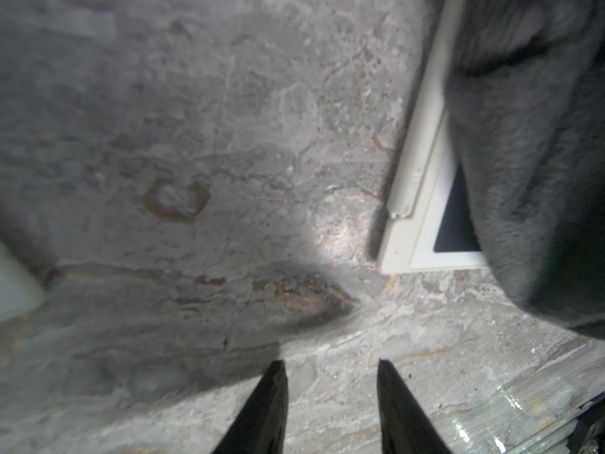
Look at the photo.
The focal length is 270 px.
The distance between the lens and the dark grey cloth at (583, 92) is six centimetres.
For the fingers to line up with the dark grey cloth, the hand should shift six centimetres right.
